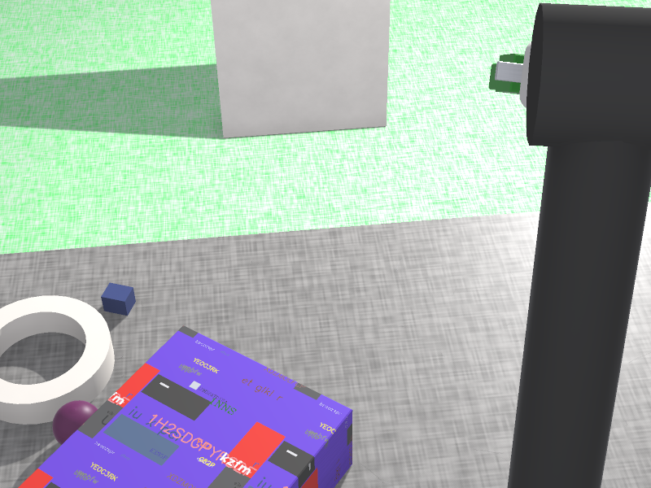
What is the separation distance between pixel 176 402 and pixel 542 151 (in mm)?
1575

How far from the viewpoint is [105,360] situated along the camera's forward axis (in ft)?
2.71

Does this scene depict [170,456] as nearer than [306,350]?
Yes

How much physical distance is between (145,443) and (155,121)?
163.3 cm

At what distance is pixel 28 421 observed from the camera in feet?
2.65

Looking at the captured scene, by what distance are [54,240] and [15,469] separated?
127.2cm

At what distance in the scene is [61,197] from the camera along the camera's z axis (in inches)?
82.77

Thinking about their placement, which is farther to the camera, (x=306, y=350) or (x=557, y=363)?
(x=306, y=350)

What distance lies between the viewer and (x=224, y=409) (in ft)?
2.42

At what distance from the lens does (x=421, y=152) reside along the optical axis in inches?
86.37

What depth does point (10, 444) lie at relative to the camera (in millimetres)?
797

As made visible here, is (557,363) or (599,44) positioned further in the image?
(557,363)

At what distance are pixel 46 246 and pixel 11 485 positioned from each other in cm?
127.4

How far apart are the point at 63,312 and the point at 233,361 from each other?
17.4 centimetres

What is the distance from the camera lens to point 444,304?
898 millimetres

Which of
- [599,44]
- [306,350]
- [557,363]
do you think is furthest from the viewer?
[306,350]

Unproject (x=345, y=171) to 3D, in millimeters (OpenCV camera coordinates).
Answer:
(40, -145, 2152)

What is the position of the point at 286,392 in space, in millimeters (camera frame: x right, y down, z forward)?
(-27, 103, 748)

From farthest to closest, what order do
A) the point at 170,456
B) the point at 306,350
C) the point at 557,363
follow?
the point at 306,350 > the point at 170,456 > the point at 557,363

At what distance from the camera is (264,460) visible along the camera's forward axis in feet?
2.31

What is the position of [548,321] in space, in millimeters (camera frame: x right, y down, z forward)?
(92, 32, 443)

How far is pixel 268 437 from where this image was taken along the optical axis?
72.0 centimetres

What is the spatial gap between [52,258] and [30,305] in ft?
0.28
